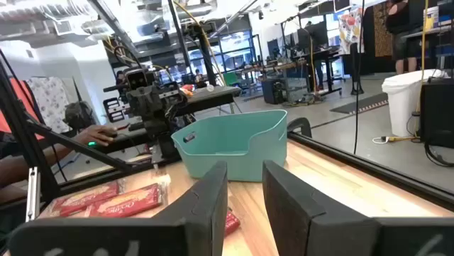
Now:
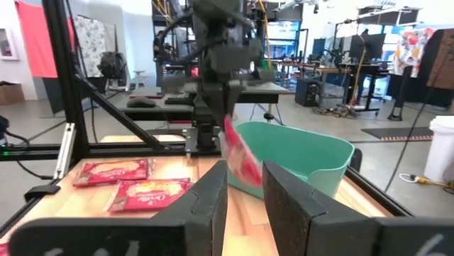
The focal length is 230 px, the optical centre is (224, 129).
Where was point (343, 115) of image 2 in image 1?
[311, 102]
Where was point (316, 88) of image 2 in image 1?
[280, 85]
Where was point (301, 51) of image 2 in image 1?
[258, 56]
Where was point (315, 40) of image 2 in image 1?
[268, 42]
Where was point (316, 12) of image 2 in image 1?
[261, 18]
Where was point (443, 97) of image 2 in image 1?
[391, 63]
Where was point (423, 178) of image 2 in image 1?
[392, 137]
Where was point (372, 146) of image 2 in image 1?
[343, 121]
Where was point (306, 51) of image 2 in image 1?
[262, 54]
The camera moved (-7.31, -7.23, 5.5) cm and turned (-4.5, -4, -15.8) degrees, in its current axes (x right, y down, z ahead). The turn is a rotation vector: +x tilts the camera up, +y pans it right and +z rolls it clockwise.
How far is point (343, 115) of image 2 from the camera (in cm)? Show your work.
Same point in image 1: (311, 102)
Lens distortion: small
Without the rotation = (311, 102) rotated by (4.5, 4, 15.8) degrees = (337, 111)
Shift in x = 337 - 343 = -6 px, too small to triangulate
Depth ≈ 412.3 cm
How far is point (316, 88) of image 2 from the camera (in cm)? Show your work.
Same point in image 1: (280, 85)
Lens distortion: small
Without the rotation = (280, 85) rotated by (4.5, 4, 15.8) degrees = (311, 85)
Shift in x = 311 - 316 = -5 px, too small to triangulate
Depth ≈ 462.0 cm
